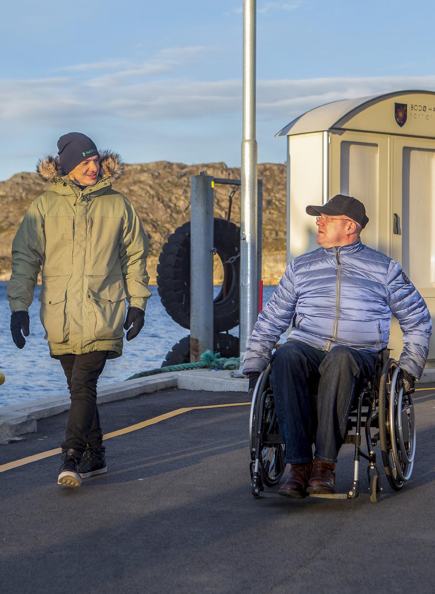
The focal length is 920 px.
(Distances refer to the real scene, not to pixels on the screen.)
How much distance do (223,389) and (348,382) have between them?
4542mm

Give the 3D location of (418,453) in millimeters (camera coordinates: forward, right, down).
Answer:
(5941, 1300, 1015)

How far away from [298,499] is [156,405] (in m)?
3.48

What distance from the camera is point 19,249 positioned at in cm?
520

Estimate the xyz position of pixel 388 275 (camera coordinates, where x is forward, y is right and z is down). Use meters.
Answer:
(5.02, 0.93, -0.12)

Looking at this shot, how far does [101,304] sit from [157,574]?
1968 millimetres

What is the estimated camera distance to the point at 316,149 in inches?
352

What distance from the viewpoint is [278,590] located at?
11.1ft

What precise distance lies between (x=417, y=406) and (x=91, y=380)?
3.72 m

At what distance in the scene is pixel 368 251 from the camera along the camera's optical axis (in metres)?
5.12

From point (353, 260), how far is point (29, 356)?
27.0m

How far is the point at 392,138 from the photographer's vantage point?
940cm

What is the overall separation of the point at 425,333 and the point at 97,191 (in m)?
2.01

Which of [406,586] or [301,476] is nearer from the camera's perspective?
[406,586]

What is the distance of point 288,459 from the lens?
467 cm

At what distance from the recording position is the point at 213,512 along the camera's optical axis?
4.52 meters

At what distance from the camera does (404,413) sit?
16.2ft

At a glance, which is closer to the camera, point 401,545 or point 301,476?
point 401,545

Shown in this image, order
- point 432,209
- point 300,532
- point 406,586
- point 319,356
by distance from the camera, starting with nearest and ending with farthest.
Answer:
point 406,586 < point 300,532 < point 319,356 < point 432,209

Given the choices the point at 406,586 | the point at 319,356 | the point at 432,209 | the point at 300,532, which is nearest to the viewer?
the point at 406,586

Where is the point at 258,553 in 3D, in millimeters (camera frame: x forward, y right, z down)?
(3820, 171, 1068)

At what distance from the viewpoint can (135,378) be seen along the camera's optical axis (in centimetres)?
959

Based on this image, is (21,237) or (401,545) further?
(21,237)
